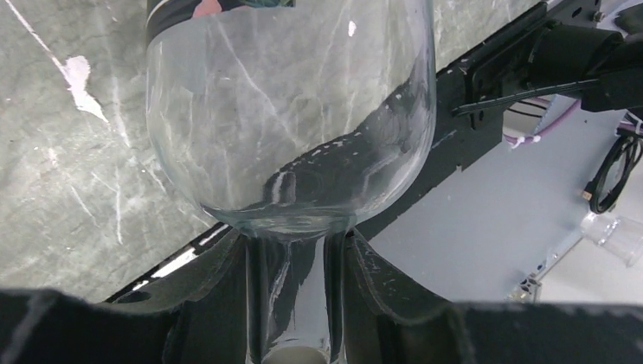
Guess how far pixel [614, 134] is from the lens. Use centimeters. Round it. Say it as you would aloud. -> Sixty-one centimetres
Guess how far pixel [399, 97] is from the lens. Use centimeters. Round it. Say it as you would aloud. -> Twelve centimetres
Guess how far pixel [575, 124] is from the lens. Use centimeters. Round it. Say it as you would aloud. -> Fifty-one centimetres
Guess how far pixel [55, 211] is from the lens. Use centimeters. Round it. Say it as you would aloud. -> Twenty-one centimetres
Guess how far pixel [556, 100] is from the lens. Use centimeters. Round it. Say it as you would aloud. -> Forty-six centimetres
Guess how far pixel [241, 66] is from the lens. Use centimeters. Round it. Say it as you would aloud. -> Eleven centimetres
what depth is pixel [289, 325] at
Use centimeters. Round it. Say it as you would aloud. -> Thirteen centimetres
